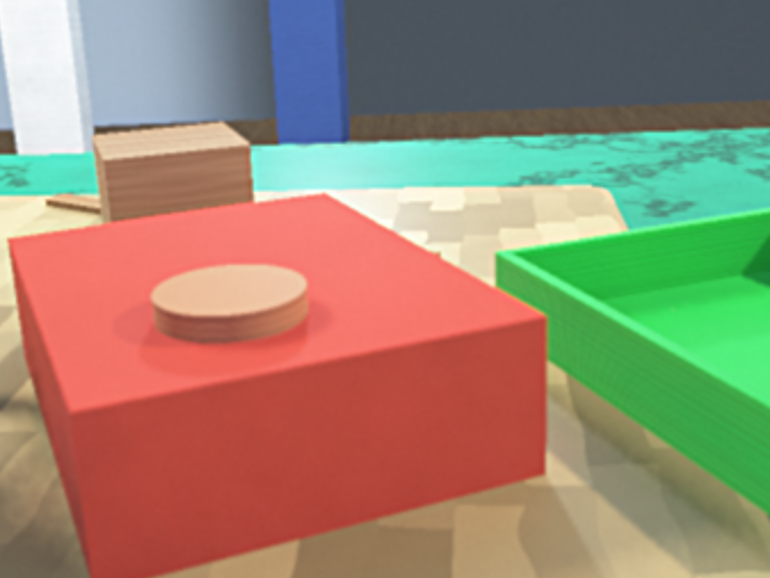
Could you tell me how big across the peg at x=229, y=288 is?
About 0.03 meters
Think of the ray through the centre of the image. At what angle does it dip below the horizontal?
About 19 deg
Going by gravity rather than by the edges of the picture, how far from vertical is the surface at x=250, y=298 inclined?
About 90 deg
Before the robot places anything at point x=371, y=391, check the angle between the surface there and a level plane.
About 90 deg
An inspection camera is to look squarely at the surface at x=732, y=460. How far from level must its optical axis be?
About 0 deg
